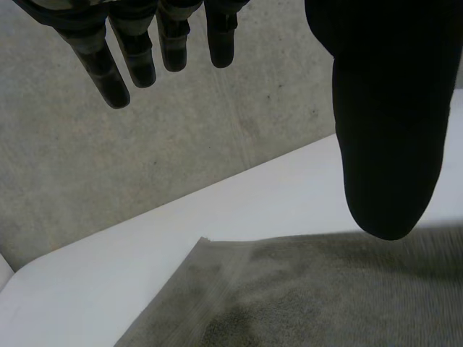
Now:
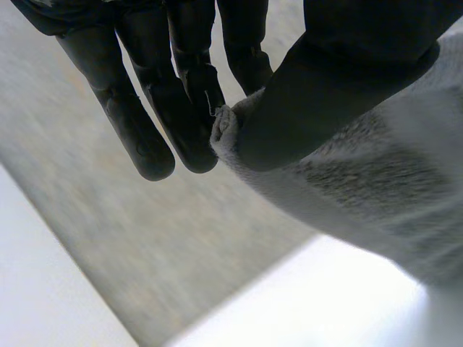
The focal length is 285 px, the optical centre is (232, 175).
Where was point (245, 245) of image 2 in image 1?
[141, 177]
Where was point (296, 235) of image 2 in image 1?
[194, 178]
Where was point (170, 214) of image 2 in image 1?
[64, 125]
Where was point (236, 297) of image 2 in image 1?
[121, 224]
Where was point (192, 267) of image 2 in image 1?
[79, 187]
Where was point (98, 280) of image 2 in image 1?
out of view
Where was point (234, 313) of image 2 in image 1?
[113, 237]
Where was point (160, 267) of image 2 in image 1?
[43, 179]
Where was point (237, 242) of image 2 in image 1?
[134, 172]
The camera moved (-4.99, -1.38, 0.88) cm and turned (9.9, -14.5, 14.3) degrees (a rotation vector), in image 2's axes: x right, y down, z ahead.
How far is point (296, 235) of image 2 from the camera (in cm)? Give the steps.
Match in image 1: (194, 178)
Lens distortion: small
With the camera's turn undone = (194, 178) rotated by (-9.9, 14.5, -14.3) degrees = (274, 228)
Parallax in x = 274 - 296 = -22 px
Pixels from centre = 274 - 232 = 42 px
Depth = (focal length * move right - pixels from centre * move ahead) / parallax = (285 * (-4.99) - 42 * 0.88) / (-22) = (-1422.15 - 36.96) / (-22) = -1459.11 / (-22) = 66.3 cm
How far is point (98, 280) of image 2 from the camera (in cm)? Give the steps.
Match in image 1: out of view, so can't triangulate
Estimated depth ~ 61.5 cm
